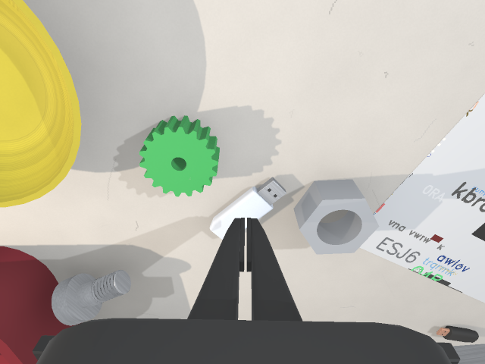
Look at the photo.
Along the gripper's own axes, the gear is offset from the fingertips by 3.1 cm to the left, 4.1 cm up and 0.6 cm forward.
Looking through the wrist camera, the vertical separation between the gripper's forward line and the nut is 1.8 cm down.
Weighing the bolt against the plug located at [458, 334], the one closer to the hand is the bolt.
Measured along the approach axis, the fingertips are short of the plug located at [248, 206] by 1.6 cm.
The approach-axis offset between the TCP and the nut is 1.6 cm.
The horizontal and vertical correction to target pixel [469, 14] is 9.8 cm to the right and 9.6 cm up.
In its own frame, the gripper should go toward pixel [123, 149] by 6.7 cm to the left and 3.2 cm up.
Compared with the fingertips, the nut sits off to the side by 5.7 cm to the right.
